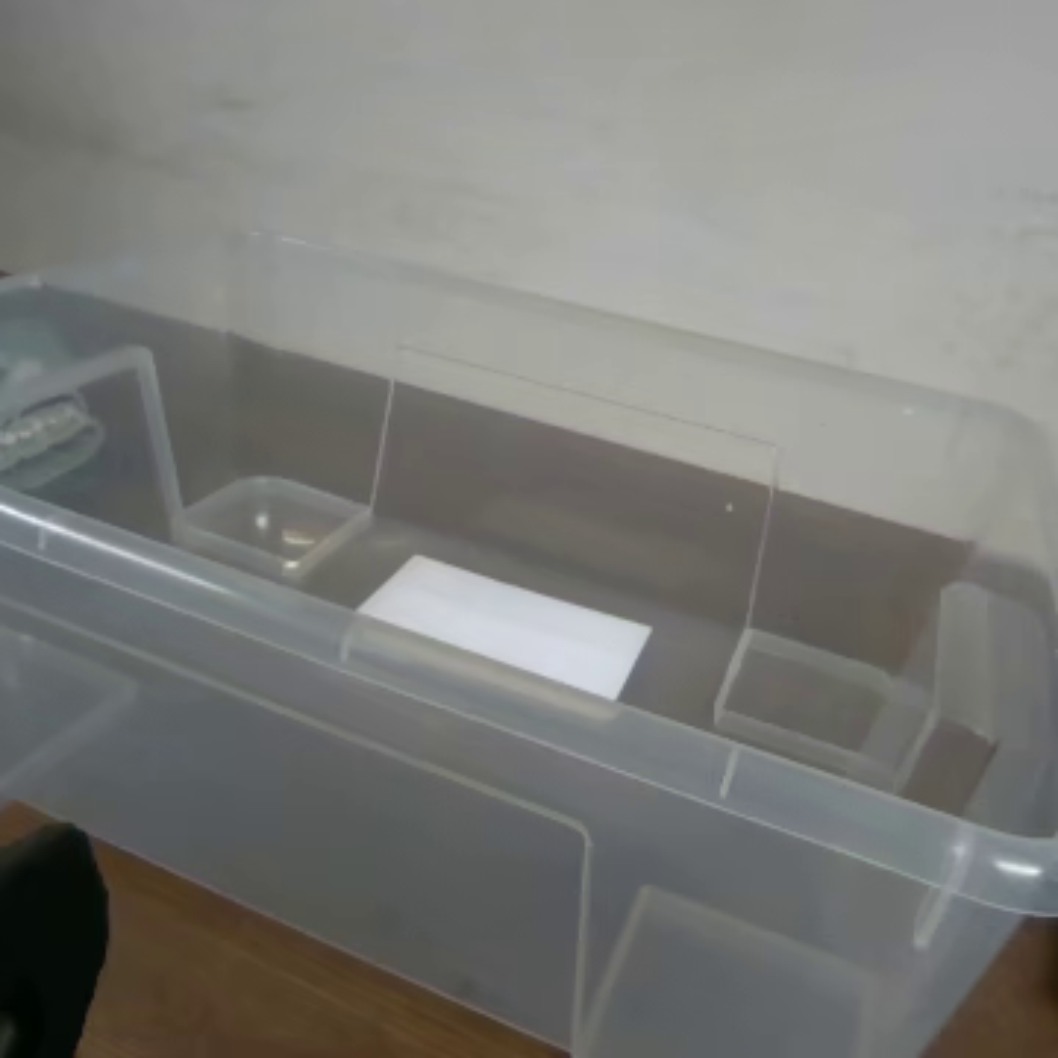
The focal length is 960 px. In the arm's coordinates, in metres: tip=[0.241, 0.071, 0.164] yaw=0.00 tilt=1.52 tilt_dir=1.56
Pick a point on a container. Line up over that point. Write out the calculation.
Container: at (509, 615)
Going straight down, the gripper lands: below the picture
Offset right in the picture ≈ 0.000 m
Offset up in the picture ≈ 0.305 m
Picture right, in the arm's axes = (cos(yaw), sin(yaw)) = (cos(0.00), sin(0.00)) = (1.000, 0.000)
Picture up, in the arm's axes = (-sin(yaw), cos(yaw)) = (0.000, 1.000)
Move = offset right · picture right + offset up · picture up = 0.000 · (1.000, 0.000) + 0.305 · (0.000, 1.000) = (0.000, 0.305) m
New position = tip + move = (0.241, 0.071) + (0.000, 0.305) = (0.241, 0.376) m
Length of the move = √(0.000² + 0.305²) = 0.305 m
Lined up to begin with (within 0.02 m)? 0.305 ≥ 0.02, so no
